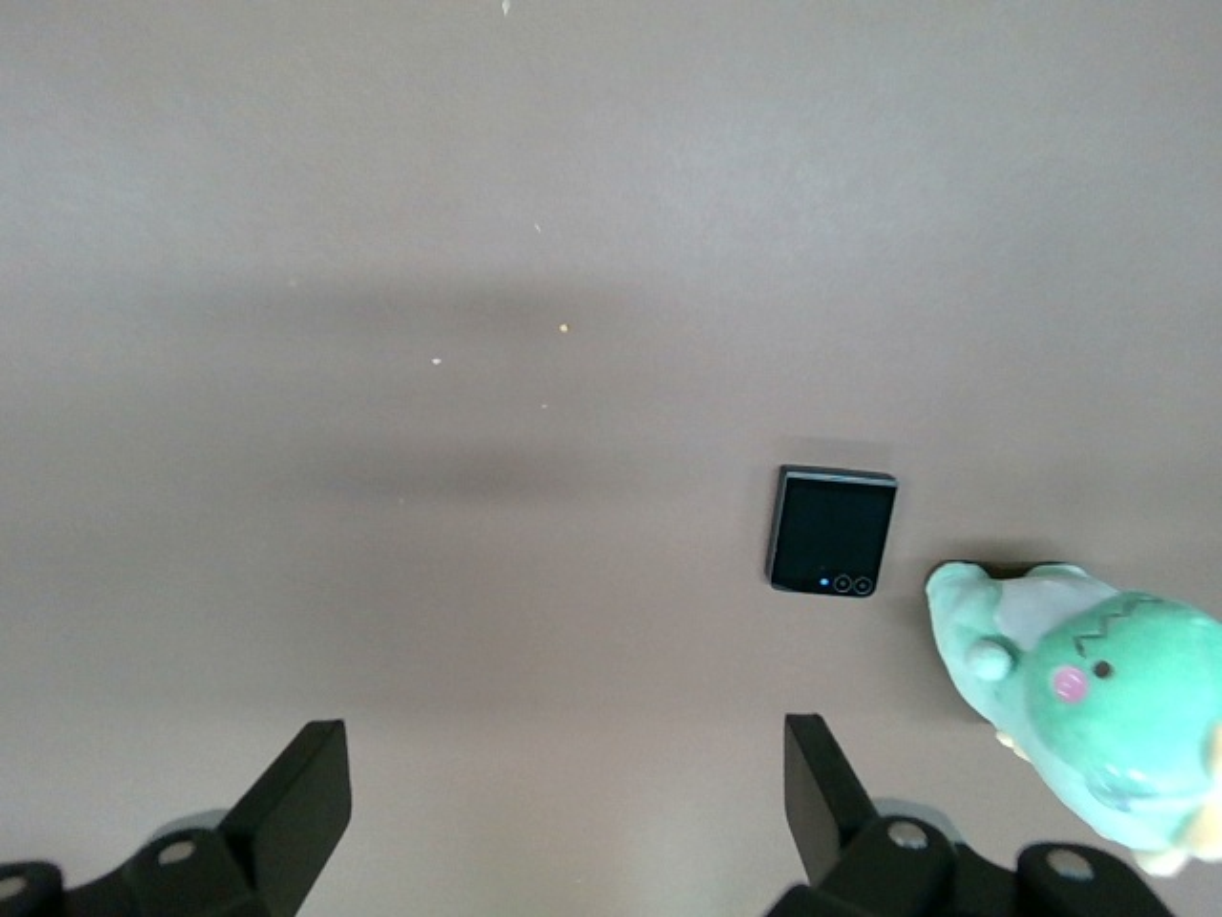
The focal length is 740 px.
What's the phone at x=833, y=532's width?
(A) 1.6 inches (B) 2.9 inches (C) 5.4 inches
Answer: B
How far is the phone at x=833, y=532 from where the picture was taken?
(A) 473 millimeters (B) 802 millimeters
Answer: A
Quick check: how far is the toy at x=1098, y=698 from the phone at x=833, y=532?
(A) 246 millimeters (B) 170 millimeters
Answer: B
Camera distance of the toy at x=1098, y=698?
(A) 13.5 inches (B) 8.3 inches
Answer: A
